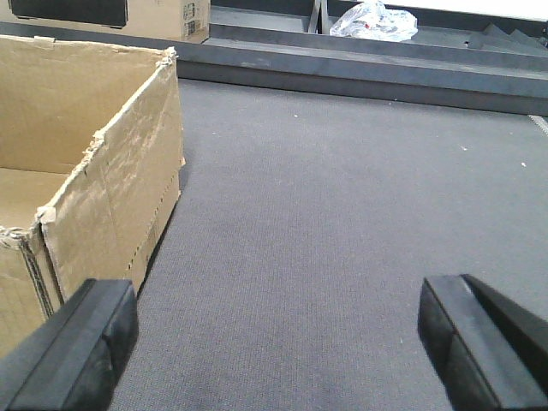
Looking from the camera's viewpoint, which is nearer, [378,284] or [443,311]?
[443,311]

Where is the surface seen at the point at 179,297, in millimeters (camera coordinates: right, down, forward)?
(-97, 109, 435)

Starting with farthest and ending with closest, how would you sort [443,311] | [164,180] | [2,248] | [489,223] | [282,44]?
[282,44]
[489,223]
[164,180]
[2,248]
[443,311]

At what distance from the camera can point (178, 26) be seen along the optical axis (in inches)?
33.01

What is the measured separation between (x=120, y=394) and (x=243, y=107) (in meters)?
0.566

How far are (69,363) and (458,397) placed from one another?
7.4cm

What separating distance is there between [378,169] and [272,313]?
332 mm

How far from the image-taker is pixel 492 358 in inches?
3.09

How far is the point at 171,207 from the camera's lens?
525mm

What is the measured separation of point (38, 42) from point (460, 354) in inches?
20.15

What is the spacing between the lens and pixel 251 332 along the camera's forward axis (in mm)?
407

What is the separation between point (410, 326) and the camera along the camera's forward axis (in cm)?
42.8

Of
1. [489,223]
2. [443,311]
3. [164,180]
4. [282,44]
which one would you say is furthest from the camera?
[282,44]

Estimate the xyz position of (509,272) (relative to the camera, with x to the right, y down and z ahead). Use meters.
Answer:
(0.275, 0.096, 0.503)

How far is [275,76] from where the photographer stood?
86.4 centimetres

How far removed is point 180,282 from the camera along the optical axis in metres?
0.450

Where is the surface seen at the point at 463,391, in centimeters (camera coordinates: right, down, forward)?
(3.6, 3.9, 8.2)

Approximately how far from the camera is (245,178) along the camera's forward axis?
2.024ft

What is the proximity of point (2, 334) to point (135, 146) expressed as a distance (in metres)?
0.170

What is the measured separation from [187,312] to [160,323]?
2.7 cm

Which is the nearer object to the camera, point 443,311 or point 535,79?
point 443,311

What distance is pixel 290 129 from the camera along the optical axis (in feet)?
2.462

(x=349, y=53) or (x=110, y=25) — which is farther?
(x=349, y=53)
